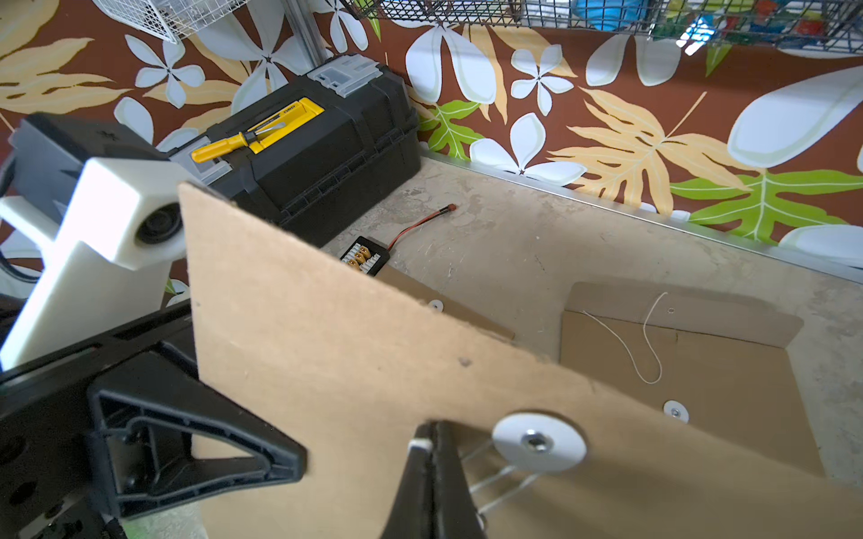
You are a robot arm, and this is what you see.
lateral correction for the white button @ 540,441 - right
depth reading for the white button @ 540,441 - 3.5 inches
